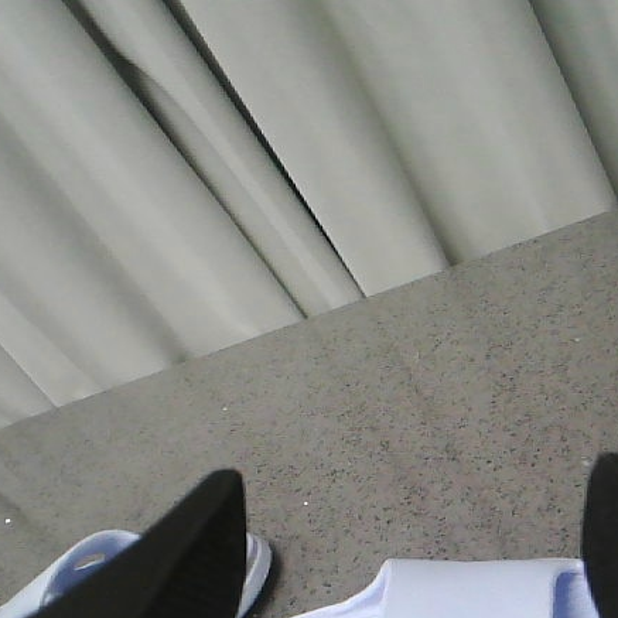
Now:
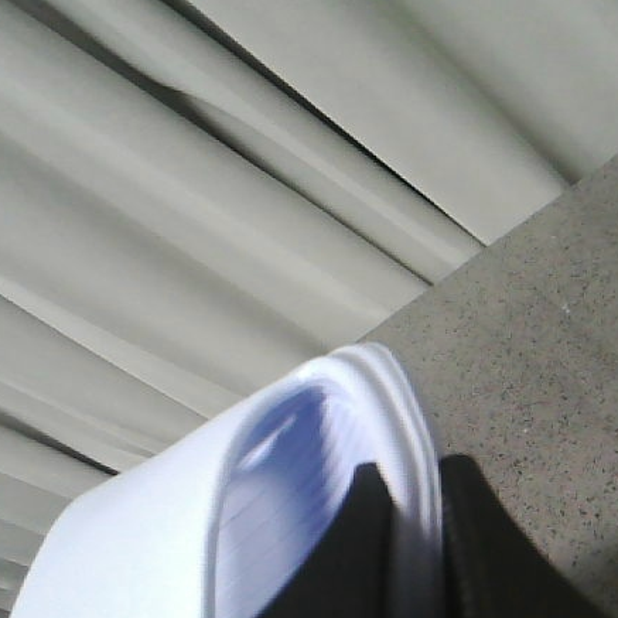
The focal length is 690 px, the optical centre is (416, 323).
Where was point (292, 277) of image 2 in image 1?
[178, 270]
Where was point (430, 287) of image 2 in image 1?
[304, 319]
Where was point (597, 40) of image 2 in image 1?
[502, 154]
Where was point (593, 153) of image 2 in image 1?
[476, 245]
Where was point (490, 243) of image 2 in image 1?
[369, 295]
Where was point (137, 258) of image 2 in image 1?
[31, 203]
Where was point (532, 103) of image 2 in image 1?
[439, 188]
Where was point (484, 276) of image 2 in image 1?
[356, 320]
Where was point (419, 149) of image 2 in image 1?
[333, 191]
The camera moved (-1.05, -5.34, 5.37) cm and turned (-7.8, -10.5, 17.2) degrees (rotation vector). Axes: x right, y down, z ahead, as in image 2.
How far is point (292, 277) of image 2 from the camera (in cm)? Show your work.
In image 1: (178, 270)
Lens distortion: small
With the camera's turn undone = (178, 270) rotated by (7.8, 10.5, -17.2) degrees = (290, 232)
Parallax in y = 232 − 277 = -45 px
Pixels from centre = 232 − 323 = -91 px
Depth = (focal length × move down − pixels from centre × move ahead) ÷ parallax = (690 × (-5.34) − (-91) × 5.37) ÷ (-45) = (-3684.6 − (-488.67)) ÷ (-45) = -3195.93 ÷ (-45) = 71.0 cm
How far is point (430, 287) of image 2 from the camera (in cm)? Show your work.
In image 1: (304, 319)
Lens distortion: small
With the camera's turn undone = (304, 319) rotated by (7.8, 10.5, -17.2) degrees = (419, 241)
Parallax in y = 241 − 287 = -46 px
Pixels from centre = 241 − 323 = -82 px
Depth = (focal length × move down − pixels from centre × move ahead) ÷ parallax = (690 × (-5.34) − (-82) × 5.37) ÷ (-46) = (-3684.6 − (-440.34)) ÷ (-46) = -3244.26 ÷ (-46) = 70.5 cm
